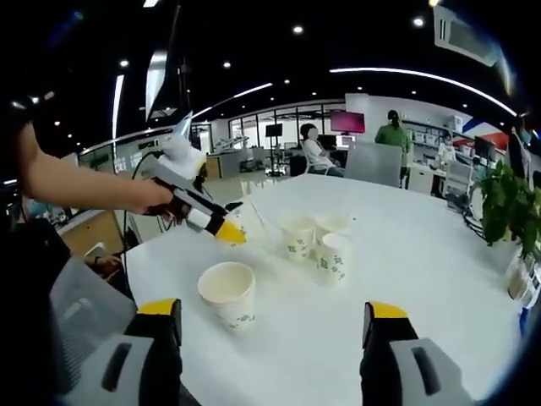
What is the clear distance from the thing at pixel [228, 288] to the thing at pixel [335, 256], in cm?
12
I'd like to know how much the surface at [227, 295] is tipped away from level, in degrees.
10
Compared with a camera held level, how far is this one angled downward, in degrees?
20
